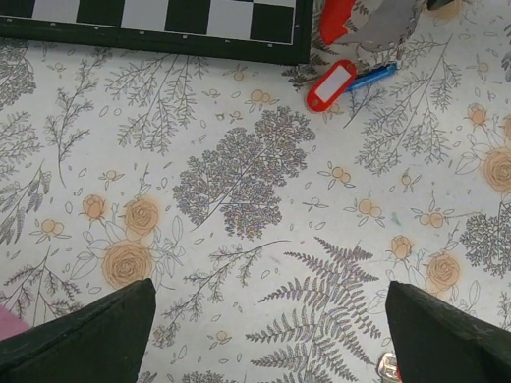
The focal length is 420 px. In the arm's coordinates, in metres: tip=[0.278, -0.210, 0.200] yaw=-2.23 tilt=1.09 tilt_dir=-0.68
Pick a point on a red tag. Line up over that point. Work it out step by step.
Red tag: pixel (334, 82)
Where the gripper would land: (261, 314)
Offset right in the picture ≈ 0.058 m
Offset up in the picture ≈ 0.189 m
Picture right, in the arm's axes = (cos(yaw), sin(yaw)) = (cos(-2.23), sin(-2.23)) = (-0.612, -0.790)
Picture up, in the arm's axes = (-sin(yaw), cos(yaw)) = (0.790, -0.612)
Move = offset right * picture right + offset up * picture up = 0.058 * (-0.612, -0.790) + 0.189 * (0.790, -0.612) = (0.114, -0.161) m
Target = tip + move = (0.278, -0.210) + (0.114, -0.161) = (0.392, -0.371) m
Length of the move = sqrt(0.114^2 + (-0.161)^2) = 0.197 m
Lined up to begin with (within 0.02 m)? 0.197 >= 0.02, so no
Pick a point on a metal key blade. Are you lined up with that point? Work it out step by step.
Metal key blade: pixel (386, 368)
Where the gripper would land: (261, 314)
Offset right in the picture ≈ 0.097 m
Offset up in the picture ≈ -0.041 m
Picture right, in the arm's axes = (cos(yaw), sin(yaw)) = (cos(-2.23), sin(-2.23)) = (-0.612, -0.790)
Picture up, in the arm's axes = (-sin(yaw), cos(yaw)) = (0.790, -0.612)
Move = offset right * picture right + offset up * picture up = 0.097 * (-0.612, -0.790) + (-0.041) * (0.790, -0.612) = (-0.092, -0.052) m
Target = tip + move = (0.278, -0.210) + (-0.092, -0.052) = (0.186, -0.262) m
Length of the move = sqrt((-0.092)^2 + (-0.052)^2) = 0.106 m
Lined up (within 0.02 m)? 0.106 >= 0.02, so no
